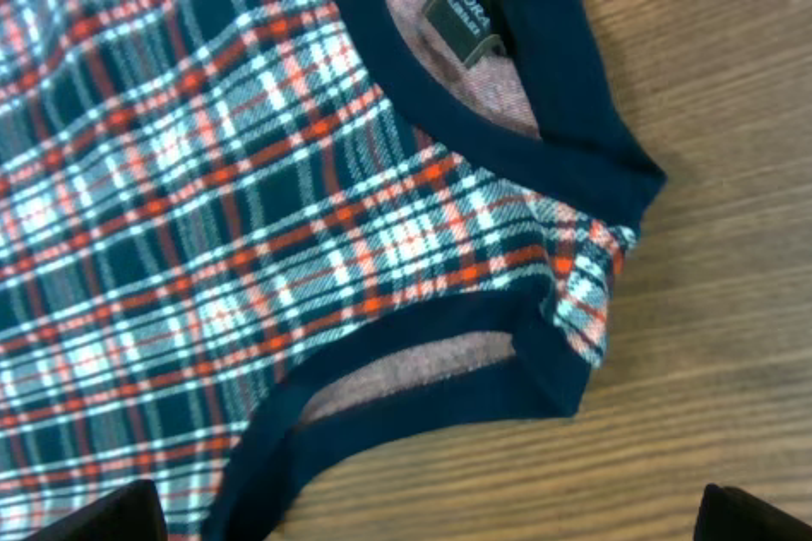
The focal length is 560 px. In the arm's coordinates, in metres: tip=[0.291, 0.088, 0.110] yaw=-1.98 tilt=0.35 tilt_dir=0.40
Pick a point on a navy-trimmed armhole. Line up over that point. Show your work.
Navy-trimmed armhole: pixel (504, 396)
Where the gripper would land: (518, 359)
Offset right in the picture ≈ -0.007 m
Offset up in the picture ≈ -0.021 m
Picture right, in the arm's axes = (cos(yaw), sin(yaw)) = (cos(-1.98), sin(-1.98)) = (-0.398, -0.917)
Picture up, in the arm's axes = (-sin(yaw), cos(yaw)) = (0.917, -0.398)
Move = offset right × picture right + offset up × picture up = -0.007 × (-0.398, -0.917) + (-0.021) × (0.917, -0.398) = (-0.016, 0.015) m
Goal = tip + move = (0.291, 0.088) + (-0.016, 0.015) = (0.275, 0.103) m
Length of the move = √((-0.016)² + 0.015²) = 0.022 m
Lined up already (within 0.02 m)? 0.022 ≥ 0.02, so no
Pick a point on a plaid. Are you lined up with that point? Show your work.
Plaid: pixel (184, 204)
Where the gripper would land: (518, 359)
Offset right in the picture ≈ -0.148 m
Offset up in the picture ≈ 0.050 m
Picture right, in the arm's axes = (cos(yaw), sin(yaw)) = (cos(-1.98), sin(-1.98)) = (-0.398, -0.917)
Picture up, in the arm's axes = (-sin(yaw), cos(yaw)) = (0.917, -0.398)
Move = offset right × picture right + offset up × picture up = -0.148 × (-0.398, -0.917) + 0.050 × (0.917, -0.398) = (0.105, 0.116) m
Goal = tip + move = (0.291, 0.088) + (0.105, 0.116) = (0.396, 0.204) m
Length of the move = √(0.105² + 0.116²) = 0.156 m
Lined up (within 0.02 m)? 0.156 ≥ 0.02, so no
